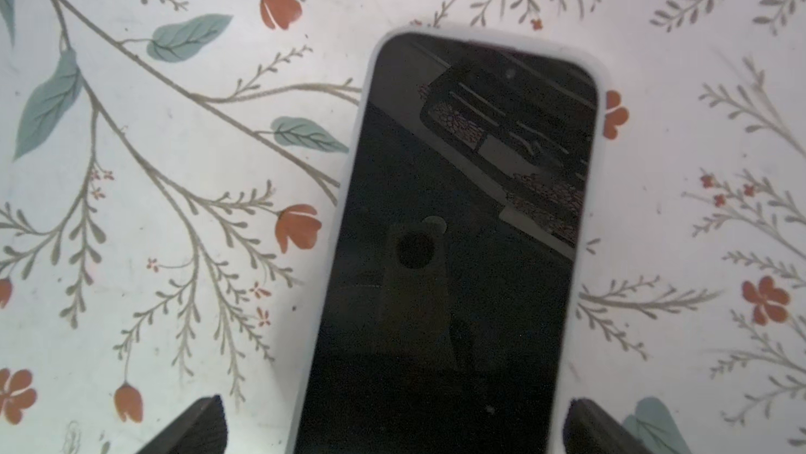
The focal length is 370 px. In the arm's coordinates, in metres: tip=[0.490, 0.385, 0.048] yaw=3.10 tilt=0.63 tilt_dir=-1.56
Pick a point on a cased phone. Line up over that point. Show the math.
Cased phone: at (443, 290)
Going straight down, the gripper lands at: (395, 405)
Gap right in the picture: about 0.014 m
Gap up in the picture: about 0.030 m
Picture right, in the arm's axes = (cos(yaw), sin(yaw)) = (cos(3.10), sin(3.10)) = (-0.999, 0.042)
Picture up, in the arm's axes = (-sin(yaw), cos(yaw)) = (-0.042, -0.999)
Move = gap right * picture right + gap up * picture up = 0.014 * (-0.999, 0.042) + 0.030 * (-0.042, -0.999) = (-0.015, -0.029) m
New position = tip + move = (0.490, 0.385) + (-0.015, -0.029) = (0.475, 0.356) m
Distance to move = sqrt((-0.015)^2 + (-0.029)^2) = 0.033 m
Already lined up (within 0.02 m)? 0.033 >= 0.02, so no
